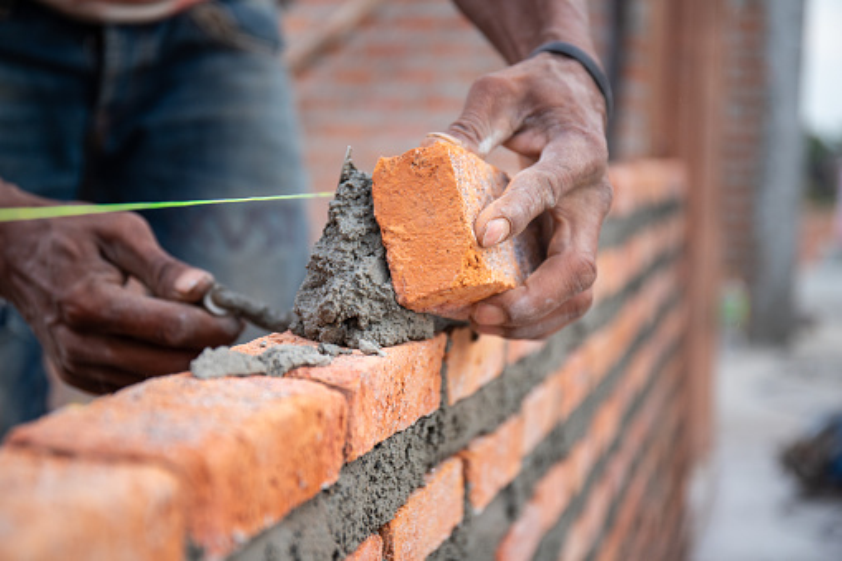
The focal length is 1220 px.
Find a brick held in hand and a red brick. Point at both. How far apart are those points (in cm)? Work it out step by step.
Brick held in hand: pixel (445, 230), depth ≈ 61.5 cm
Red brick: pixel (377, 386), depth ≈ 58.2 cm
Difference in the image plane ≈ 8.2 cm
Depth difference = 61.5 − 58.2 = 3.3 cm
Total distance = √(difference in the image plane² + depth difference²) = √(8.2² + 3.3²) = 8.8 cm
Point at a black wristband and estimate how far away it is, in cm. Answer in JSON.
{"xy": [584, 63], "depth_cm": 74.0}
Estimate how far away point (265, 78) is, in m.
0.99
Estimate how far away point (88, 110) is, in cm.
91.8
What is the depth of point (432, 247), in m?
0.62
